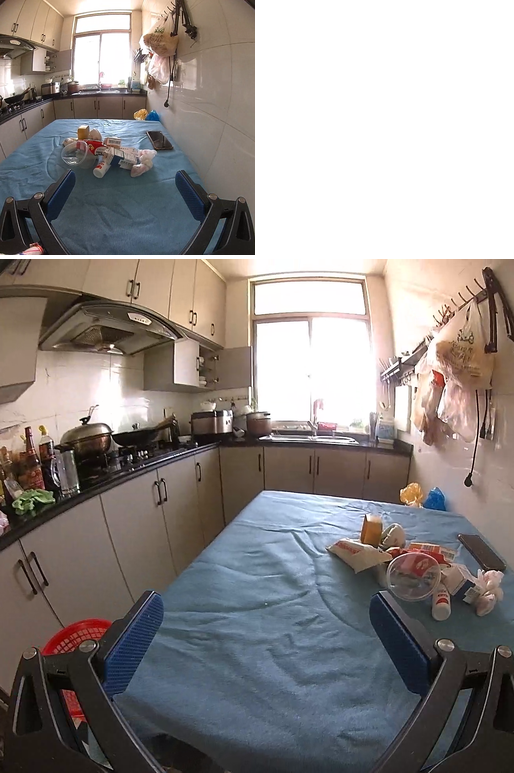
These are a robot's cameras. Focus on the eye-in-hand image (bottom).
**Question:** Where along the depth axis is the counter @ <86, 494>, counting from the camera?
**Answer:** 72.7 cm from the camera.

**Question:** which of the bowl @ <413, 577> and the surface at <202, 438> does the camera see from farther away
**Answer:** I'd go with the surface at <202, 438>.

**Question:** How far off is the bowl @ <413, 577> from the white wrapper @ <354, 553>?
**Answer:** Straight line: 11.0 cm.

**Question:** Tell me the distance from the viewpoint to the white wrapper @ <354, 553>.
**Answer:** Looks like 38.0 cm.

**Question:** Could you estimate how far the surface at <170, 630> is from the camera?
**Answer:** Around 27.2 cm.

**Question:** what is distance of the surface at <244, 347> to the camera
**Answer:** 190.8 cm or so.

